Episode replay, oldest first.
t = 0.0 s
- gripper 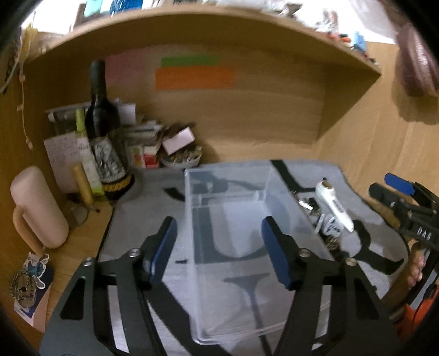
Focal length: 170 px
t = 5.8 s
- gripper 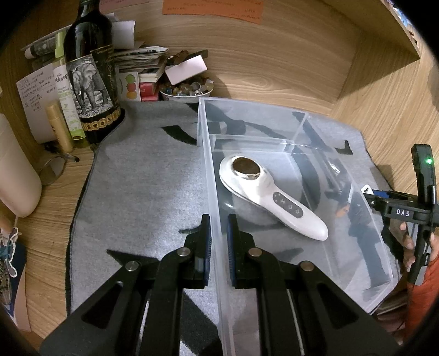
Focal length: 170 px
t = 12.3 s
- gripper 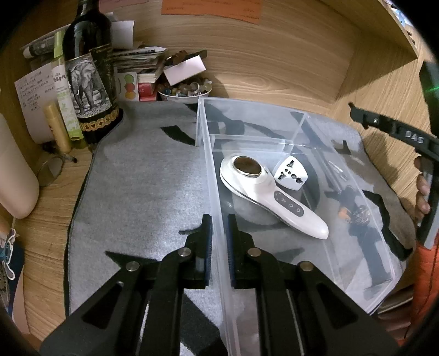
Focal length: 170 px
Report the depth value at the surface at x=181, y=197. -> ~184 millimeters
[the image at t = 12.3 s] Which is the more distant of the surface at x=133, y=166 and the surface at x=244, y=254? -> the surface at x=133, y=166
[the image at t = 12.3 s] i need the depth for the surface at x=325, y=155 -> ~182 millimeters
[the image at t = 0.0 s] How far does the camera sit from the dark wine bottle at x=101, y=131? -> ~223 millimeters
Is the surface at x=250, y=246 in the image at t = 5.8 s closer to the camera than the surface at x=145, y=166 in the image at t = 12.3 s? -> yes
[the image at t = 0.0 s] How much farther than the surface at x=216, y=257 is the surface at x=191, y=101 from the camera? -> ~173 millimeters
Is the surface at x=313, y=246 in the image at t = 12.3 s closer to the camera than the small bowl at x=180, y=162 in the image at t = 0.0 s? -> yes
